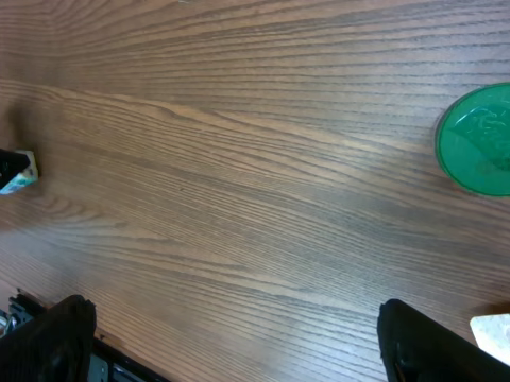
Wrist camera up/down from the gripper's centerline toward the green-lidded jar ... up
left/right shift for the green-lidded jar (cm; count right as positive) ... 15
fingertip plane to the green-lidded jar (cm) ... 12
